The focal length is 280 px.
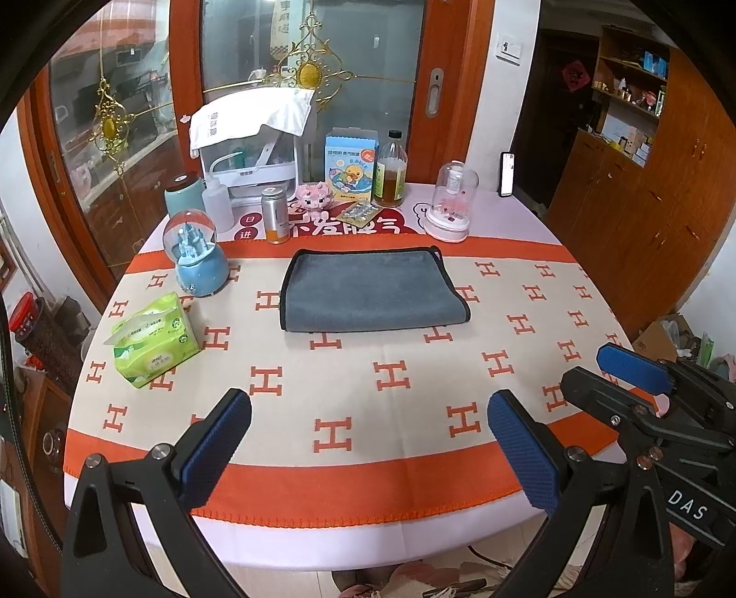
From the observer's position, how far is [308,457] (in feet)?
0.996

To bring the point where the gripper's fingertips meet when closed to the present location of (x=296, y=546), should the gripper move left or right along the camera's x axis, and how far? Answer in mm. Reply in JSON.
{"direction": "left", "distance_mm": 77}

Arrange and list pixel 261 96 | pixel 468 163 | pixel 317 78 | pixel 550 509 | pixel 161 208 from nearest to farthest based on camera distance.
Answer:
pixel 550 509, pixel 261 96, pixel 317 78, pixel 468 163, pixel 161 208

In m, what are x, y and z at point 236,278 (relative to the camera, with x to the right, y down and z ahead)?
(-0.241, -0.061, 0.486)

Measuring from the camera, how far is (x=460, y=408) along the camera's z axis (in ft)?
1.171

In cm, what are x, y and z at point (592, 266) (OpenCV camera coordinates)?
(166.6, -33.8, 158.2)

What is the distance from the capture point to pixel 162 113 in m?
1.312

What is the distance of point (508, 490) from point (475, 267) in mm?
430

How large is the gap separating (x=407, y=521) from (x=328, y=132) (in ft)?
2.936

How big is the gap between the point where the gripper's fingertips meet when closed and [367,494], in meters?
0.230

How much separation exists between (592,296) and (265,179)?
85.8cm

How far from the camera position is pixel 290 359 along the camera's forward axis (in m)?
0.390

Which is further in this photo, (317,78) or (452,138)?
(452,138)

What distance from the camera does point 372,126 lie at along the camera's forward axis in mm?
705

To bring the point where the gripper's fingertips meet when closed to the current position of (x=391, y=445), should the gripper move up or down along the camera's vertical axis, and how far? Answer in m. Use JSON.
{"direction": "down", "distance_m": 0.129}

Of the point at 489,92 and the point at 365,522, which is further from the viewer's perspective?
the point at 489,92

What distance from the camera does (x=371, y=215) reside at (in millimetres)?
651

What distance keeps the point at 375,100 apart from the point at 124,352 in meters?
0.828

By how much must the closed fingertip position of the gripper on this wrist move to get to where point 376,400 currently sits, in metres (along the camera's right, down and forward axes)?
(0.014, 0.082, 0.229)

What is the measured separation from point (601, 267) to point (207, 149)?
7.482ft

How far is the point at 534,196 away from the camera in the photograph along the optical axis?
8.423 ft

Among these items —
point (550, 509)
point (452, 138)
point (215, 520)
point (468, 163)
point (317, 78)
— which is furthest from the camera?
point (468, 163)

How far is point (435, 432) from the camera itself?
1.099ft

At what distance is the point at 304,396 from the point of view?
1.167ft

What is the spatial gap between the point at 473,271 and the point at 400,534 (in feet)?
1.593

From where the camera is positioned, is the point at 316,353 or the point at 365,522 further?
the point at 316,353

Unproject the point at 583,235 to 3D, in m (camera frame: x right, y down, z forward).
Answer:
(1.649, -0.581, 1.623)
